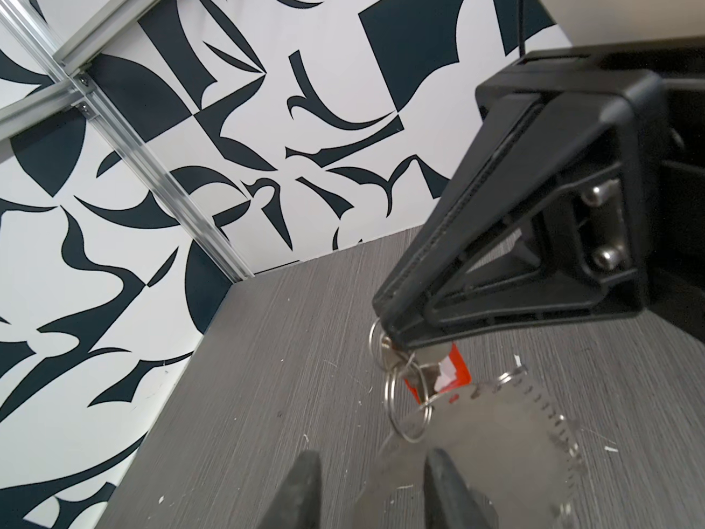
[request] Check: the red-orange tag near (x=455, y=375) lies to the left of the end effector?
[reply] No.
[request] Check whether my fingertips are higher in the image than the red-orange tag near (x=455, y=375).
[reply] No.
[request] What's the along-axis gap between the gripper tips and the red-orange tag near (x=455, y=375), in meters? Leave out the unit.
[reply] 0.04
